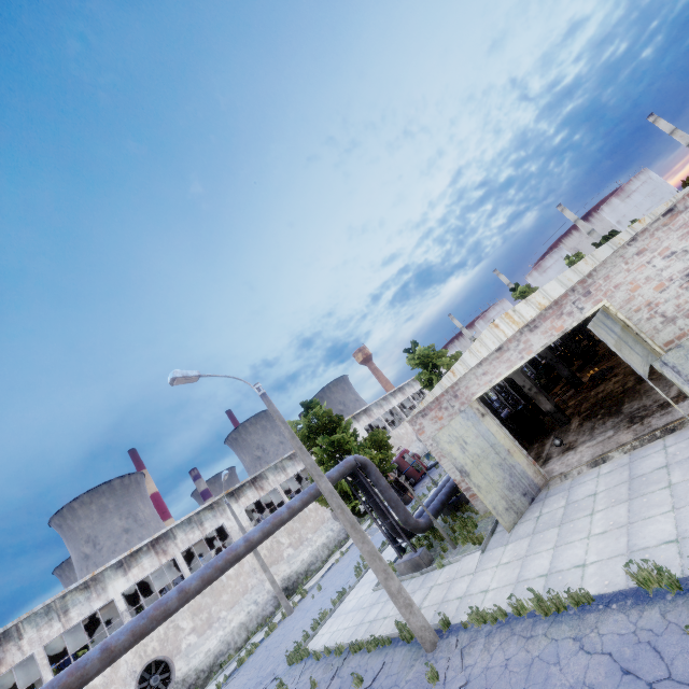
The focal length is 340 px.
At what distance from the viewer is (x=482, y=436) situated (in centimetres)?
1312

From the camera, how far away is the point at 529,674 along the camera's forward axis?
21.1 feet

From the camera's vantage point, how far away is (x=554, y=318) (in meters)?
11.6

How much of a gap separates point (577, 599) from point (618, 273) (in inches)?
342

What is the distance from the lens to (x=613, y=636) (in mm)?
5926

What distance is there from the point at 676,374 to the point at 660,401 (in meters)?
4.35

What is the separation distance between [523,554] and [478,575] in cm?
169

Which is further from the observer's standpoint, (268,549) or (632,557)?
(268,549)

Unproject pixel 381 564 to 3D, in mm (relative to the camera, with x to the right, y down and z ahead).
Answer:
(1055, 6256, 9789)

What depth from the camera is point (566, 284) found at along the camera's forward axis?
1093 cm

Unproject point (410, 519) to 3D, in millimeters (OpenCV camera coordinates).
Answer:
(2905, 7677, 15117)

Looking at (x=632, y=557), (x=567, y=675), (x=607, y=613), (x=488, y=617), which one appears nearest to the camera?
(x=567, y=675)

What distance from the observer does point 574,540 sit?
8.93m

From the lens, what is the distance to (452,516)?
17.0 metres

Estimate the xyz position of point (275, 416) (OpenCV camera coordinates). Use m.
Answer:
(-2.28, 2.36, 11.34)

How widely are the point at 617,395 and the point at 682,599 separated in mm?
12303

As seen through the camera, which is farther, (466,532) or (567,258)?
(567,258)

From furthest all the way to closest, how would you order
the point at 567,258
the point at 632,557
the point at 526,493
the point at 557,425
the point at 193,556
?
the point at 567,258 → the point at 193,556 → the point at 557,425 → the point at 526,493 → the point at 632,557

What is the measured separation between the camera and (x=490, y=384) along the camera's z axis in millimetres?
13422

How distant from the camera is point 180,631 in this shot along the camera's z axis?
23.5 meters

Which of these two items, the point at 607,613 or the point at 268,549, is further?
the point at 268,549

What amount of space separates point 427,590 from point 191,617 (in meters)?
21.1

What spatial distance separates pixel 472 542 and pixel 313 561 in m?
22.8
